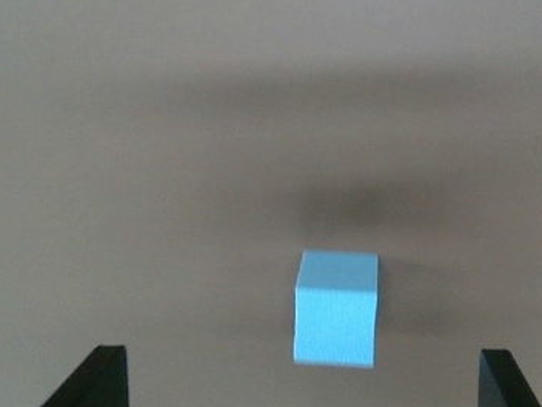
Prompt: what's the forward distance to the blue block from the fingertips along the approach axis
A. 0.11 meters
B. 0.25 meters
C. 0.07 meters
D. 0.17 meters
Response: B. 0.25 meters

